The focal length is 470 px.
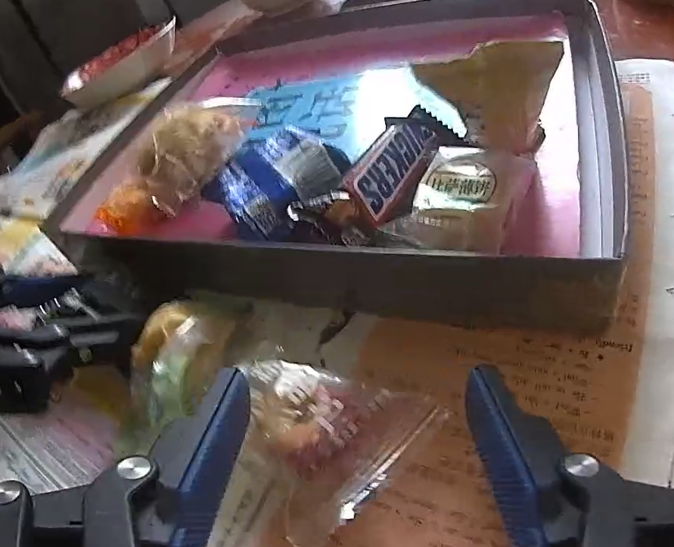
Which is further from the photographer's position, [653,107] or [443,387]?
[653,107]

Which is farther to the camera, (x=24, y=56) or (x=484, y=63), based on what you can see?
(x=24, y=56)

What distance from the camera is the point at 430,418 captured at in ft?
0.464

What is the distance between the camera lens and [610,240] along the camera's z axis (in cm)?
13.3

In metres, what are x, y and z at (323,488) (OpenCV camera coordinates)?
(-0.005, 0.067, 0.134)

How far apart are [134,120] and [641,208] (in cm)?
32.0

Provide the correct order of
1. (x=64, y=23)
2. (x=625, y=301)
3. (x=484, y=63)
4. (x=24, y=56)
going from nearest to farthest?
1. (x=484, y=63)
2. (x=625, y=301)
3. (x=64, y=23)
4. (x=24, y=56)

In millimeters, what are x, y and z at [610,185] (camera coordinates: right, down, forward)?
(100, -32, 146)

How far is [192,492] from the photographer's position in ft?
0.246

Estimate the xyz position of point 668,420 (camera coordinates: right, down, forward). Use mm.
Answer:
(100, 46, 110)

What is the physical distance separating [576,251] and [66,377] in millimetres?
187

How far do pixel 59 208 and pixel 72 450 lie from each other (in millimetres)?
155

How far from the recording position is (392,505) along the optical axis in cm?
12.8

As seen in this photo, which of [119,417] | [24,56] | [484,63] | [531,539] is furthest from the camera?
[24,56]

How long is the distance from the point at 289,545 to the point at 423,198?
0.123 m

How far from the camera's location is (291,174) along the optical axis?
191 millimetres

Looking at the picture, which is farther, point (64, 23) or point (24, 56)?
point (24, 56)

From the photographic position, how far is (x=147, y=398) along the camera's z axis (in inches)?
6.12

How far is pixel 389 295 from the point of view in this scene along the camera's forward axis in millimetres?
158

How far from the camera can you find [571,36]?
0.736ft

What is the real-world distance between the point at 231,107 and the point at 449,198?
133mm

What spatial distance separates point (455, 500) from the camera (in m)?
0.122

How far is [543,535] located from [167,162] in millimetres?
197
